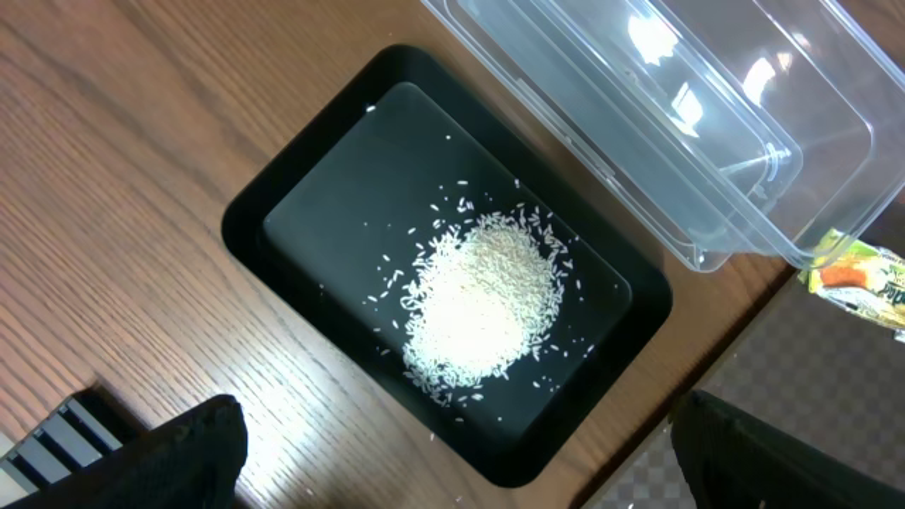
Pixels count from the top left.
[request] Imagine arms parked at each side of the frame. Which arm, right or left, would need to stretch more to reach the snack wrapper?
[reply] left
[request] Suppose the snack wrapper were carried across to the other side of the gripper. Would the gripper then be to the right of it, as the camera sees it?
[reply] yes
